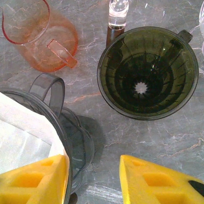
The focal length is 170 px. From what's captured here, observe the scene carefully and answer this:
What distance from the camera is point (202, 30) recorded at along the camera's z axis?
0.18 metres

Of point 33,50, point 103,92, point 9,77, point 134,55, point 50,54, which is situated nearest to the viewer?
point 103,92

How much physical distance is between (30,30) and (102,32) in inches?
5.23

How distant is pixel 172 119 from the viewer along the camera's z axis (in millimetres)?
249

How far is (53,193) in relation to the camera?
0.07 m

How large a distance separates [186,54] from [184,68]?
0.050 feet

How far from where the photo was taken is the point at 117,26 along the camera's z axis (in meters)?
0.19

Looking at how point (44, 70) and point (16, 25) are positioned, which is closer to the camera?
point (16, 25)

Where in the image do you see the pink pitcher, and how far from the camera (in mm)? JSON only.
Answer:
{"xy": [45, 41], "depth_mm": 220}

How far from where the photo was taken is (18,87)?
30.5 cm

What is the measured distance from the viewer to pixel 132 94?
0.26 m

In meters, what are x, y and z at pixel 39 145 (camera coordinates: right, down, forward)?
(-0.048, 0.034, 0.127)

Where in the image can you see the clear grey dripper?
(78, 144)

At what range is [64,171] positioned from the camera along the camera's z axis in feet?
0.29

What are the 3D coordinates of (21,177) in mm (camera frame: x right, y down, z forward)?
(-34, 32, 68)

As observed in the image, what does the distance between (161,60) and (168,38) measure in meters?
0.03

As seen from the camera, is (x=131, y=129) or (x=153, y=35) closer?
(x=153, y=35)

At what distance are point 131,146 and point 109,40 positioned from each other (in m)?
0.15

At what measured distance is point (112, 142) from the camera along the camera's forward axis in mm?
260
